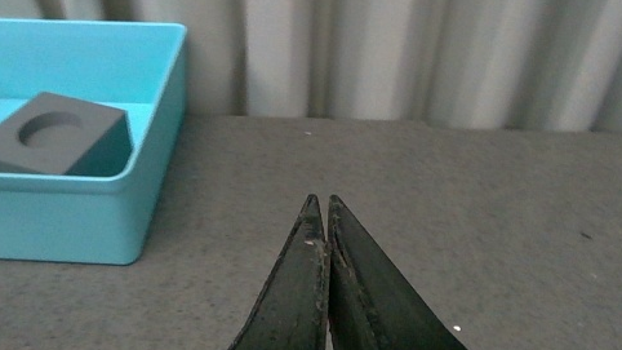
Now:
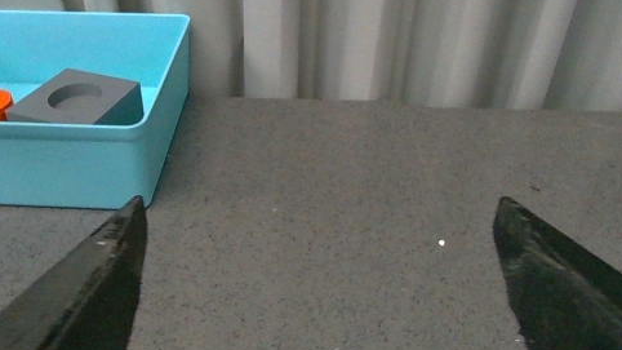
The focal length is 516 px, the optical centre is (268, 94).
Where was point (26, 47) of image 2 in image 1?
[0, 58]
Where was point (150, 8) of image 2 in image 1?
[140, 13]
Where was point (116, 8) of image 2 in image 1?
[101, 13]
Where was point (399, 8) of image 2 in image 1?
[426, 17]
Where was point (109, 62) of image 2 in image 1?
[94, 76]
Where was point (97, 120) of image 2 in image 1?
[74, 164]
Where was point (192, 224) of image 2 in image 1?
[188, 283]
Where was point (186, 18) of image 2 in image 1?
[181, 28]
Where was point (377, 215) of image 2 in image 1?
[404, 271]
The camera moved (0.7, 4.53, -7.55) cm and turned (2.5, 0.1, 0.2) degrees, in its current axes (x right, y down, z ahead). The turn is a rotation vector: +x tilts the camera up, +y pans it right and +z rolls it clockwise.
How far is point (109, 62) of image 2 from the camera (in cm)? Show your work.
Match in image 1: (94, 76)
Lens distortion: small
With the camera's turn undone = (94, 76) rotated by (-2.5, -0.1, -0.2) degrees = (93, 99)
Disparity in y = 99 - 62 = 37 px
Pixels from centre = 99 - 94 = 5 px
Depth = (focal length * move down - pixels from centre * move ahead) / disparity = (516 * 4.53 - 5 * (-7.55)) / 37 = (2337.48 - (-37.75)) / 37 = 2375.23 / 37 = 64.2 cm
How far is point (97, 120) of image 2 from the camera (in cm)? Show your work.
Match in image 1: (74, 164)
Lens distortion: small
With the camera's turn undone = (74, 164) rotated by (-2.5, -0.1, -0.2) degrees = (72, 188)
Disparity in y = 188 - 120 = 68 px
Pixels from centre = 188 - 94 = 94 px
Depth = (focal length * move down - pixels from centre * move ahead) / disparity = (516 * 4.53 - 94 * (-7.55)) / 68 = (2337.48 - (-709.7)) / 68 = 3047.18 / 68 = 44.8 cm
